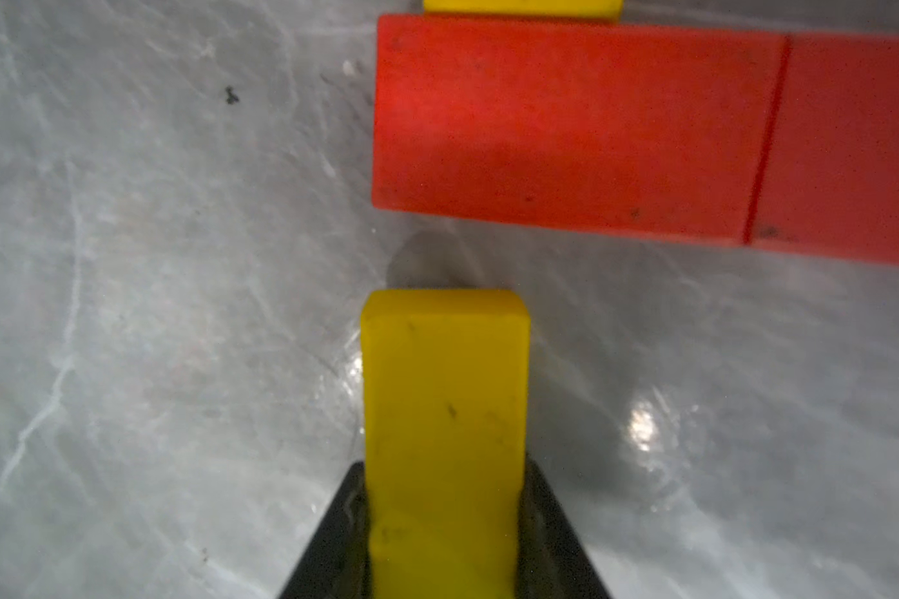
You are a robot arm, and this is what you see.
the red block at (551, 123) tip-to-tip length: 5.8 cm
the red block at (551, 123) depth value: 6.7 cm
